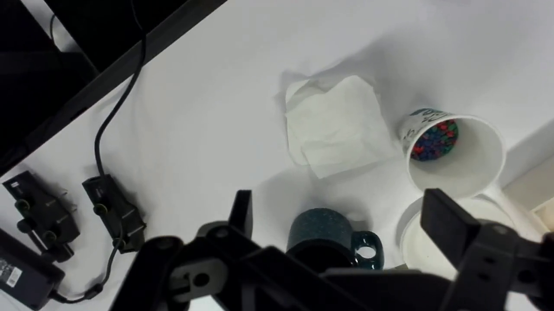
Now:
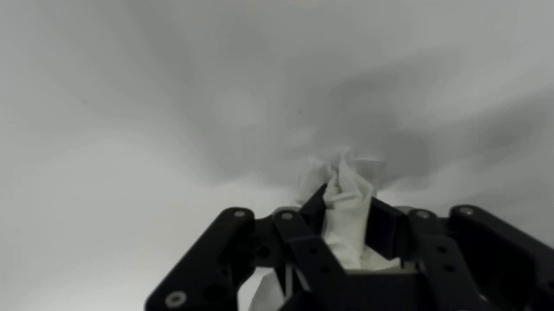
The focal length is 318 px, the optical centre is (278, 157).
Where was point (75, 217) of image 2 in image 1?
[219, 120]
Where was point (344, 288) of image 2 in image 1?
on the gripper
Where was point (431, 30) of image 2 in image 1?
[337, 15]
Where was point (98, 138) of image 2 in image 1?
[224, 84]
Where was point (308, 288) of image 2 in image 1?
on the gripper
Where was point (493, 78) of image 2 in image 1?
[365, 27]
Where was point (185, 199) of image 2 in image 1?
[260, 103]
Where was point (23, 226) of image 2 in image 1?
[199, 128]
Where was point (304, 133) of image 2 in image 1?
[300, 65]
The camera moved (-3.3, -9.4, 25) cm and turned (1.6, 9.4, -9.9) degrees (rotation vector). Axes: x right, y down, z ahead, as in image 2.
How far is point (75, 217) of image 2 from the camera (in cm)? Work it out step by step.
In image 1: (219, 120)
Lens distortion: small
With the camera's turn undone = (219, 120) rotated by (-1.6, -9.4, 9.9) degrees = (170, 113)
Parallax in y = 113 - 217 = -104 px
Pixels from centre = 113 - 157 = -44 px
Depth = (focal length × move down - pixels from centre × move ahead) / parallax = (318 × (-9.4) - (-44) × 25) / (-104) = (-2989.2 - (-1100)) / (-104) = -1889.2 / (-104) = 18.2 cm
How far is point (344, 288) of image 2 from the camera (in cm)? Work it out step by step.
In image 1: it moves with the camera, so can't triangulate
Depth by eye ≈ 7.9 cm
